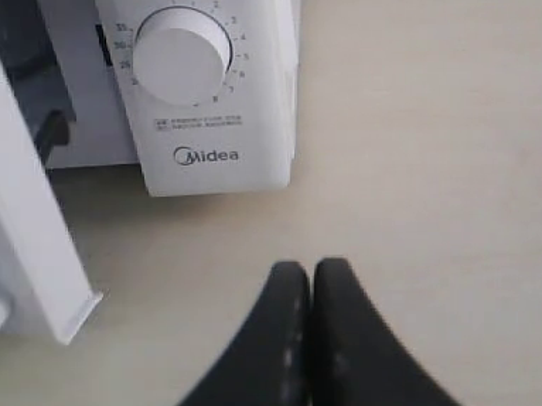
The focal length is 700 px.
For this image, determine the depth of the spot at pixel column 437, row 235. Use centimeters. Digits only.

36.2

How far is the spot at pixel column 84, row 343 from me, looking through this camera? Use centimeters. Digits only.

34.1

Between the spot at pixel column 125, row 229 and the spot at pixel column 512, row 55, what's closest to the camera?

spot at pixel column 125, row 229

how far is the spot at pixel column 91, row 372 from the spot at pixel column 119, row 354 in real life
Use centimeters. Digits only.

1.4

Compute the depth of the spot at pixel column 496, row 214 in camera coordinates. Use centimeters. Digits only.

36.9

